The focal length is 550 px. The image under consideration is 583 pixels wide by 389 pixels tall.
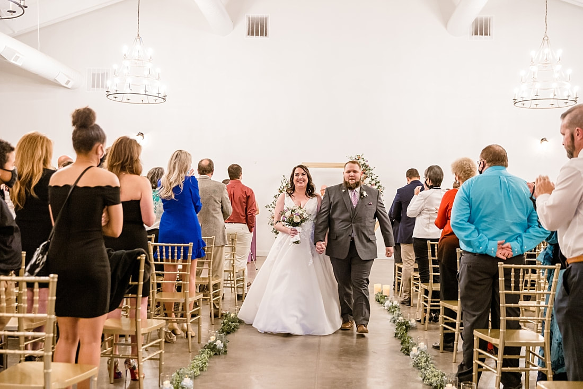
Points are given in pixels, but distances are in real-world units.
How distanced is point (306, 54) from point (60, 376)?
11.4m

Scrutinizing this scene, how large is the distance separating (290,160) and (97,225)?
33.7 ft

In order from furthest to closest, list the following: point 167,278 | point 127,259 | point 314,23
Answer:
1. point 314,23
2. point 167,278
3. point 127,259

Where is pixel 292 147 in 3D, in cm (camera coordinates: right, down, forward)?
(3, -113, 1307)

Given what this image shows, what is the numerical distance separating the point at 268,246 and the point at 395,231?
5.71 metres

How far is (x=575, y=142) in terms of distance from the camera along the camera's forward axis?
2.79m

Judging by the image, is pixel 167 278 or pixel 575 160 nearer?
pixel 575 160

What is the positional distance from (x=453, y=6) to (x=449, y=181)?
4.12 m

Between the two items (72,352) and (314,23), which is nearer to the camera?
(72,352)

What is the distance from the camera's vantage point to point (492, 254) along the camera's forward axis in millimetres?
3816

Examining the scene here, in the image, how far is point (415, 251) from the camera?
6.76 m

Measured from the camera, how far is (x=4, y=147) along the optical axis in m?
3.96

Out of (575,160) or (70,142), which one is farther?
(70,142)

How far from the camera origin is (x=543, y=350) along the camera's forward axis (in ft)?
12.1

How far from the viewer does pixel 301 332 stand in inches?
221

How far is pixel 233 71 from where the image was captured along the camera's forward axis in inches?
518

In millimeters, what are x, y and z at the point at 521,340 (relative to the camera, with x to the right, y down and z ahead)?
(1506, 953, 3564)

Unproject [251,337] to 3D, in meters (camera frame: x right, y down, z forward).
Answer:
(-0.41, 1.44, 5.52)

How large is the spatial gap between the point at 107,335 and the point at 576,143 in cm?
373

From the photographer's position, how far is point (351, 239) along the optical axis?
18.8 feet

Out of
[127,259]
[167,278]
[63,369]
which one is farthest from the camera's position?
[167,278]

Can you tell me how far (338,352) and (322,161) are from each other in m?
8.34

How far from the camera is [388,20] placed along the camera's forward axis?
13.0 m
